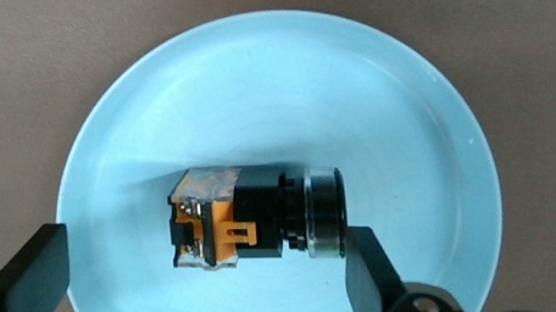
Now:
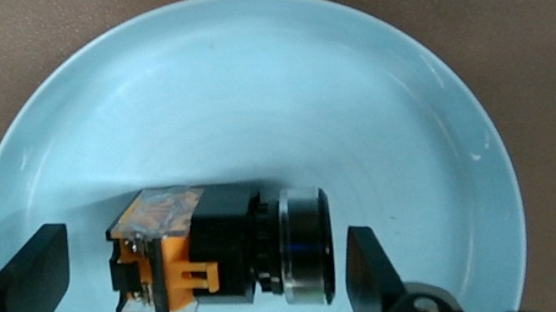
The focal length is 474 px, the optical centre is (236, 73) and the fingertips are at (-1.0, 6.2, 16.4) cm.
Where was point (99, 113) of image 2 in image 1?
[155, 106]
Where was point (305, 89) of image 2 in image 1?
[323, 89]
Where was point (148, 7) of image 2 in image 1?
[196, 22]
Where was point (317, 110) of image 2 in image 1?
[333, 106]
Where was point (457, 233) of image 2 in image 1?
[447, 212]
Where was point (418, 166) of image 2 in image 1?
[416, 155]
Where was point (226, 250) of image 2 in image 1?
[262, 213]
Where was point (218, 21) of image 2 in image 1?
[255, 33]
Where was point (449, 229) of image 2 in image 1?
[440, 209]
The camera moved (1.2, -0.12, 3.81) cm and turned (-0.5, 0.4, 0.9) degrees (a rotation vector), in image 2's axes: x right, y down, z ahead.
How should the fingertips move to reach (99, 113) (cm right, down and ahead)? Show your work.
Match in image 1: (155, 106)
Lens distortion: small
With the camera's turn undone = (155, 106) rotated by (0.5, -0.4, -0.9) degrees = (152, 103)
Shift in x = 152 - 99 = 53 px
Pixels from centre = 152 - 236 = -84 px
Depth = (focal length × move right - pixels from centre × move ahead) / shift = (474 × 1.2 - (-84) × 3.81) / 53 = (568.8 - (-320.04)) / 53 = 888.84 / 53 = 16.8 cm
Right of the camera = (x - centre x) × depth / focal length = (99 - 236) × 16.8 / 474 = -4.9 cm
Down from the camera = (y - centre y) × depth / focal length = (113 - 73) × 16.8 / 474 = 1.4 cm
From the fingertips = (right, down, depth) - fingertips = (-4.9, 1.4, 16.8) - (-1.0, 6.2, 16.4) = (-3.9, -4.8, 0.4) cm
Between the fingers? no
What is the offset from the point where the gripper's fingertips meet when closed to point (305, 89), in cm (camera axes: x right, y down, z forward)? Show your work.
Match in image 1: (323, 89)
Lens distortion: small
With the camera's turn undone = (323, 89) rotated by (0.5, -0.4, -0.9) degrees = (320, 84)
Shift in x = 320 - 305 = 15 px
Pixels from centre = 320 - 236 = 84 px
Depth = (focal length × move right - pixels from centre × move ahead) / shift = (474 × 1.2 - 84 × 3.81) / 15 = (568.8 - 320.04) / 15 = 248.76 / 15 = 16.6 cm
Right of the camera = (x - centre x) × depth / focal length = (305 - 236) × 16.6 / 474 = 2.4 cm
Down from the camera = (y - centre y) × depth / focal length = (89 - 73) × 16.6 / 474 = 0.6 cm
From the fingertips = (right, down, depth) - fingertips = (2.4, 0.6, 16.6) - (-1.0, 6.2, 16.4) = (3.4, -5.6, 0.2) cm
Between the fingers? no
